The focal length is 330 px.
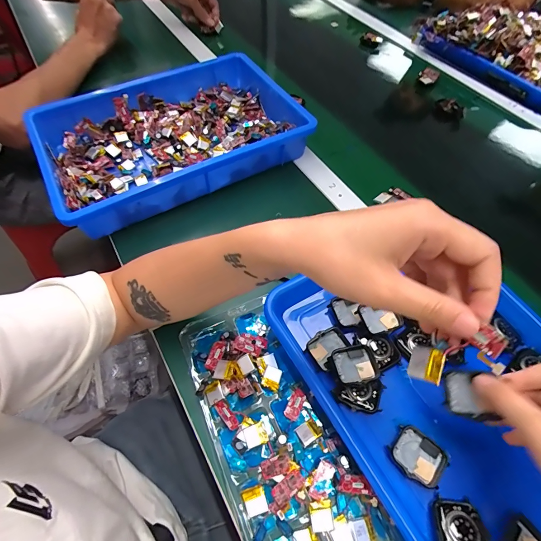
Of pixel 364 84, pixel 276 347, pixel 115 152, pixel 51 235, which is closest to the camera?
pixel 276 347

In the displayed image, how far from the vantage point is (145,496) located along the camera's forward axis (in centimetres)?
40.8

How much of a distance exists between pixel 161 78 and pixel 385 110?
4.168 feet

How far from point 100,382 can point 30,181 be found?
0.55 meters

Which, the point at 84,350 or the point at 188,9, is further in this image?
the point at 188,9

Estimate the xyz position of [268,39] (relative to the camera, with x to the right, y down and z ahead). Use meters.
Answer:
(-0.008, -0.869, 1.238)

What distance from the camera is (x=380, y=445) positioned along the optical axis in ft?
0.98

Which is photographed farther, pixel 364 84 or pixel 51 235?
pixel 364 84

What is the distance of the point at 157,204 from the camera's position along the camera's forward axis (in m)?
0.44

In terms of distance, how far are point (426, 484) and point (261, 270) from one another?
0.23 meters

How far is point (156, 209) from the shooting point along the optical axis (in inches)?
17.65

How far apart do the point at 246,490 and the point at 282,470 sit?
1.41 inches

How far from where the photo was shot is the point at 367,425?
303 mm

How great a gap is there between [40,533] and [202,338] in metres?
0.20

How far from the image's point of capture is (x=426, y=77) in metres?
0.66

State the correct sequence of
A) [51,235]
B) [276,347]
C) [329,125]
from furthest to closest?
[329,125]
[51,235]
[276,347]

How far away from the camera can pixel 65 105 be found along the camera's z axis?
509mm

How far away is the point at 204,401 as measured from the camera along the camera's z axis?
0.33 meters

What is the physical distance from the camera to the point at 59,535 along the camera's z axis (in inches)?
8.19

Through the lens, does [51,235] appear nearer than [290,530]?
No

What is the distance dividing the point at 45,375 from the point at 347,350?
10.10 inches

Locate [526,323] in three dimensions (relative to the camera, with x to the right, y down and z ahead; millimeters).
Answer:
(265, 55, 341)

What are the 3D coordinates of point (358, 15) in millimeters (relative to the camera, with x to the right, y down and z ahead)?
(265, -771, 995)
